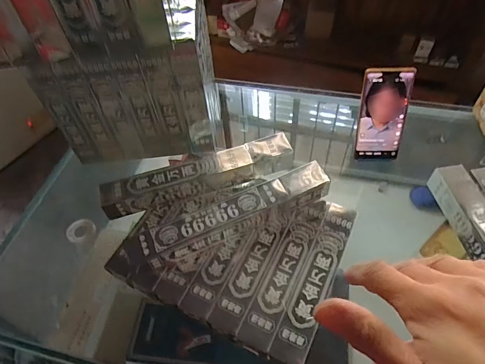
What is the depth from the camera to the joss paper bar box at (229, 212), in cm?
49.9
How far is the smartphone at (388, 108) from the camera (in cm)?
57.6
